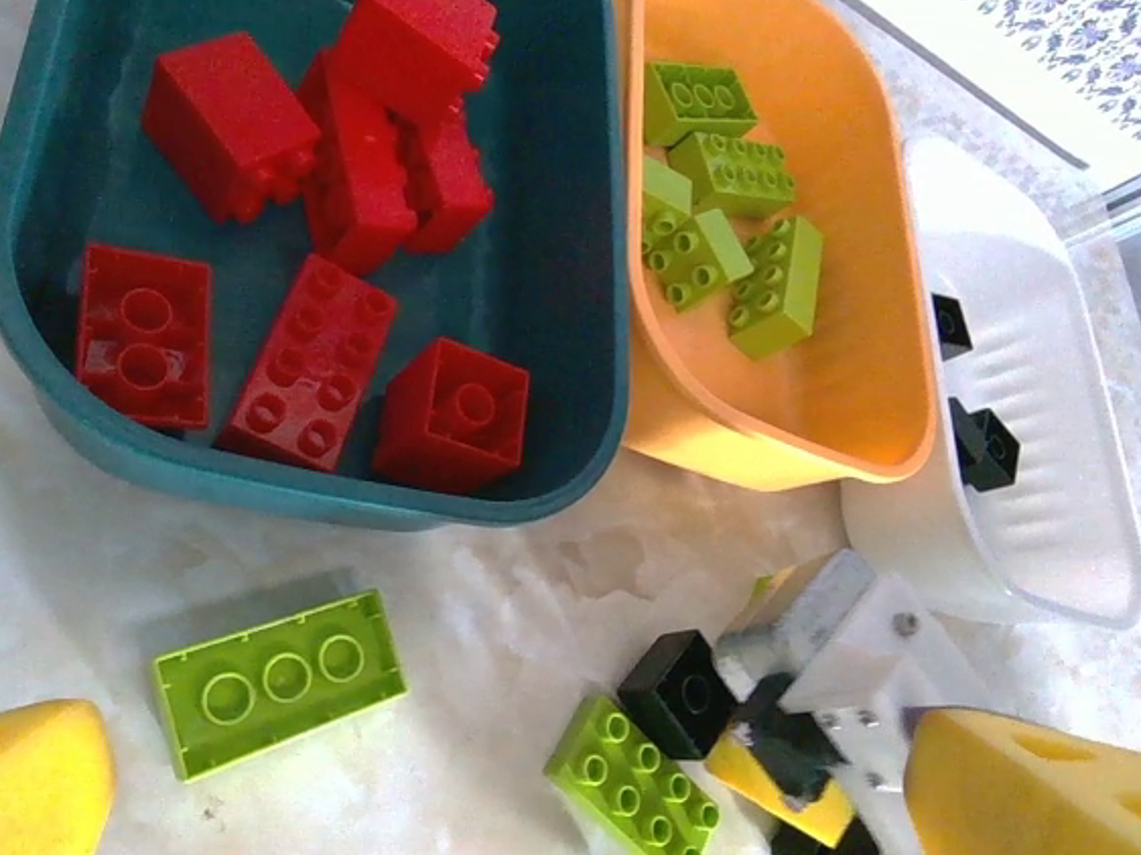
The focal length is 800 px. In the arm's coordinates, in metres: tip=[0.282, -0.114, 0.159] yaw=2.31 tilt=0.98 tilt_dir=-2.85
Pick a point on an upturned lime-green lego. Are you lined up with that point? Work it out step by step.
Upturned lime-green lego: at (279, 677)
Where the gripper would land, going straight down: (213, 760)
Offset right in the image ~ 0.015 m
Offset up in the image ~ 0.022 m
Image right, in the arm's axes = (cos(yaw), sin(yaw)) = (cos(2.31), sin(2.31)) = (-0.674, 0.739)
Image up, in the arm's axes = (-sin(yaw), cos(yaw)) = (-0.739, -0.674)
Move = offset right * image right + offset up * image up = 0.015 * (-0.674, 0.739) + 0.022 * (-0.739, -0.674) = (-0.026, -0.004) m
Goal = tip + move = (0.282, -0.114) + (-0.026, -0.004) = (0.256, -0.118) m
Length of the move = sqrt((-0.026)**2 + (-0.004)**2) = 0.026 m
Lined up (within 0.02 m)? 0.026 >= 0.02, so no
